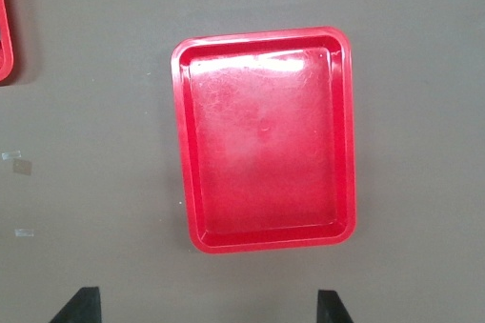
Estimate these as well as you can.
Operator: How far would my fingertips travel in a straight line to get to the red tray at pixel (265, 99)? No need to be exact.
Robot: Around 18 inches
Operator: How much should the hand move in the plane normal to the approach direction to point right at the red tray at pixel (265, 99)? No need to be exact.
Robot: Right: 2 inches / up: 4 inches
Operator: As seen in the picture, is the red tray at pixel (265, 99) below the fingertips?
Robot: No
